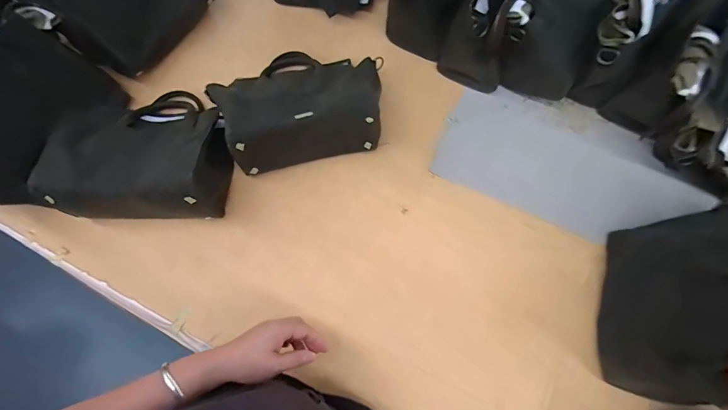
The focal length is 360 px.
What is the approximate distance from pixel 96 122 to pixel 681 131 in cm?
90.7

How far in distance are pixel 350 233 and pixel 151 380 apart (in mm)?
339

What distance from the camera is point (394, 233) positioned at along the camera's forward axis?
0.603 metres

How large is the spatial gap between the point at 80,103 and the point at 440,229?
2.006ft

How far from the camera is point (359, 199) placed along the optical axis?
0.621m

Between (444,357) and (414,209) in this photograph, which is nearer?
(444,357)

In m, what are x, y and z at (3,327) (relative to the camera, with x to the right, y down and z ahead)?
(-1.335, 0.451, 1.315)

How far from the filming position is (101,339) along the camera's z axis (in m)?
1.494

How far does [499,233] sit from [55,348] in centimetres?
172.1

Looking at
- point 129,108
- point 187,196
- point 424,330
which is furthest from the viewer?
point 129,108

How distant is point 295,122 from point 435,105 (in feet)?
0.910

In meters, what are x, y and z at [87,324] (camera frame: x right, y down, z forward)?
(-1.141, 0.492, 1.463)

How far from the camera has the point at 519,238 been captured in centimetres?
57.4

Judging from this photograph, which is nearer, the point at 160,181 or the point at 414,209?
the point at 160,181

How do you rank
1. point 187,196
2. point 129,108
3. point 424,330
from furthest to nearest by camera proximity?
1. point 129,108
2. point 424,330
3. point 187,196

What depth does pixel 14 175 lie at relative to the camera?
50.9 centimetres

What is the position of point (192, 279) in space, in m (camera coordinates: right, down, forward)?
(-0.270, 0.117, 0.558)

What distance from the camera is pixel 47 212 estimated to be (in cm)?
58.0

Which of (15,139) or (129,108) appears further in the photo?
(129,108)

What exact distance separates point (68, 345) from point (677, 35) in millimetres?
2031

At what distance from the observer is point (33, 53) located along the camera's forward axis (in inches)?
22.29

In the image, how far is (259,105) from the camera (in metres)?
0.564

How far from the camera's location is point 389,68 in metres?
0.692
